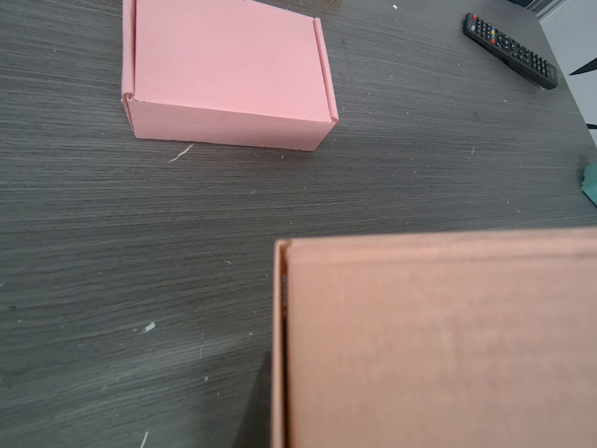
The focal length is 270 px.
Q1. Out of the spot at pixel column 195, row 72 and the spot at pixel column 305, row 0, which is closer in? Tell me briefly.
A1. The spot at pixel column 195, row 72, I think.

Q2. Can you tell how far the spot at pixel column 583, row 90 is from the camera? Use millimetres. Tell me briefly.
A2. About 547 mm from the camera.

Q3. Work out how far the spot at pixel column 202, row 340 is from the camera's viewpoint. Use millimetres. Tell me briefly.
A3. About 180 mm.

Q4. Which is farther from the spot the photo was taken from, the spot at pixel column 544, row 174 or the spot at pixel column 166, row 4? Tell me briefly.
A4. The spot at pixel column 544, row 174, I'd say.

